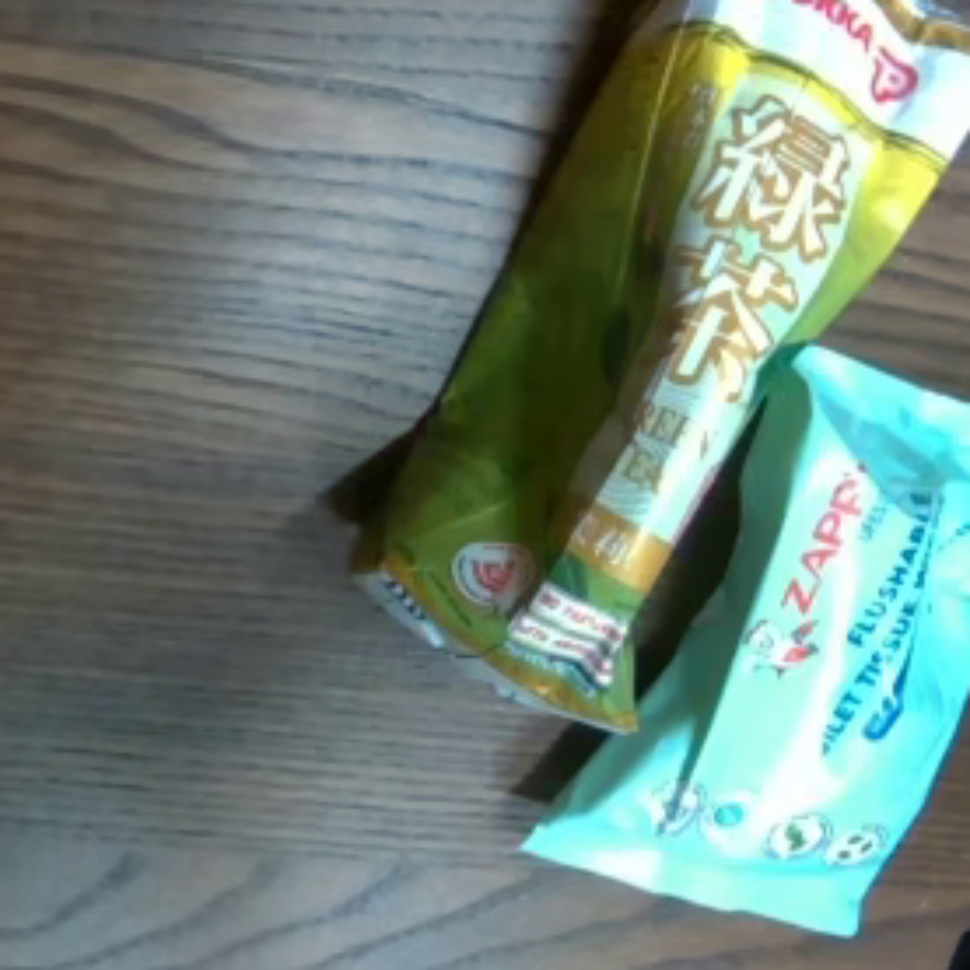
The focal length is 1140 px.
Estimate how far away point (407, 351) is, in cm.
22.8
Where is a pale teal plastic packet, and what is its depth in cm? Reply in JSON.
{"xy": [740, 810], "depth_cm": 23.2}
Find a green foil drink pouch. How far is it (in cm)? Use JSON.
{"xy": [793, 96], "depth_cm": 17.2}
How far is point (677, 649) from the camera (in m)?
0.239
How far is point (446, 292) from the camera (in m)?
0.225
